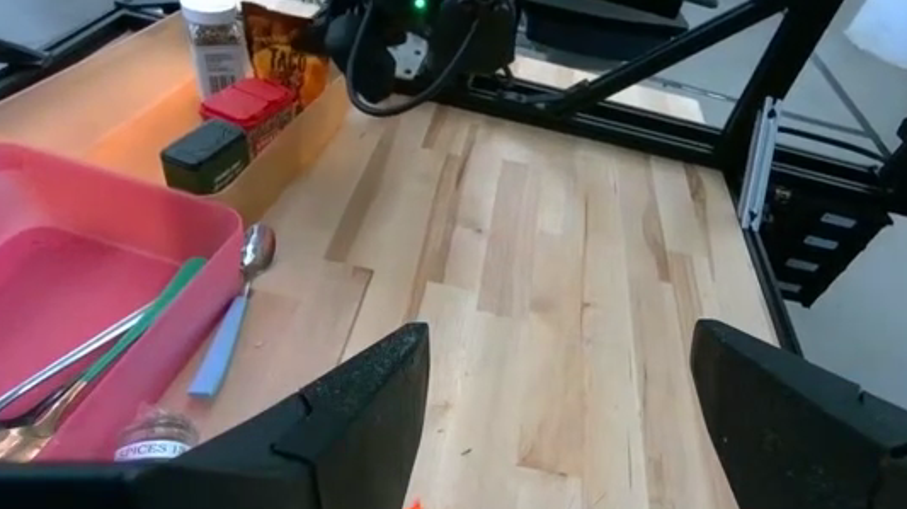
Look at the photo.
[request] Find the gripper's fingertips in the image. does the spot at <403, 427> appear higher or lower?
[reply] Lower
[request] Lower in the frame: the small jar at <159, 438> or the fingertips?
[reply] The small jar at <159, 438>
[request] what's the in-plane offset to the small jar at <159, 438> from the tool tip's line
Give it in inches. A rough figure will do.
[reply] 8 inches left; 5 inches down
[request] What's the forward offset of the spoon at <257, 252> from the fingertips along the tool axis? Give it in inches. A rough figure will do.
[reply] 12 inches
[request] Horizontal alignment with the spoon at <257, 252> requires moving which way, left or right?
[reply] Left
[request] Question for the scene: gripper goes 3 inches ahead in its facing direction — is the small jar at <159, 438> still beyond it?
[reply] Yes
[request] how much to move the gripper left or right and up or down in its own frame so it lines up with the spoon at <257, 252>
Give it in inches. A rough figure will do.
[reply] 8 inches left; 4 inches down
